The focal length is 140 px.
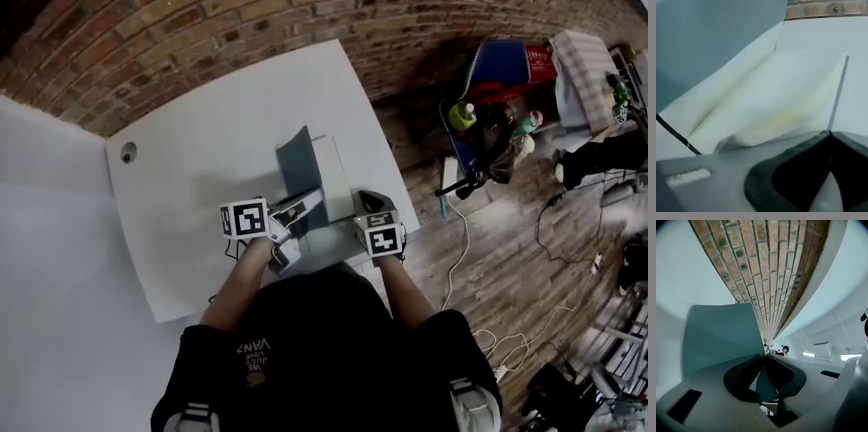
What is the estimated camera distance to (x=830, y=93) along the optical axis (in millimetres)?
144

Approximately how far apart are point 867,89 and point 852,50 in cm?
10.6

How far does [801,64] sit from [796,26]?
25.0 centimetres

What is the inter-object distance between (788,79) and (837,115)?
0.314ft

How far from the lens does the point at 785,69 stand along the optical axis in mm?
222

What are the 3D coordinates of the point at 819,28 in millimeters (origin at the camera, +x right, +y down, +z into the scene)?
(145, -215, 317)

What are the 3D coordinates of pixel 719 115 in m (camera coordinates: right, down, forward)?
(-0.056, 0.013, 0.200)

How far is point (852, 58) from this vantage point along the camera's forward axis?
0.175 metres

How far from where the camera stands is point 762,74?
23.9 centimetres

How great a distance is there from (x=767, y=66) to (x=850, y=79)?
152mm

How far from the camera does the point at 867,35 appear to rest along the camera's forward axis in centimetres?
20.5

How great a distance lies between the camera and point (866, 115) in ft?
0.363

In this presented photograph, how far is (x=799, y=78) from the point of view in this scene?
18.9 cm

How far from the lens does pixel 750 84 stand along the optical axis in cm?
22.6

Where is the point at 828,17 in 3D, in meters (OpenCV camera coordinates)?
(0.211, -0.312, 0.376)

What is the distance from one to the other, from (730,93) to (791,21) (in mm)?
385

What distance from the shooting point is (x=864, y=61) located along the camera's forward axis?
158mm
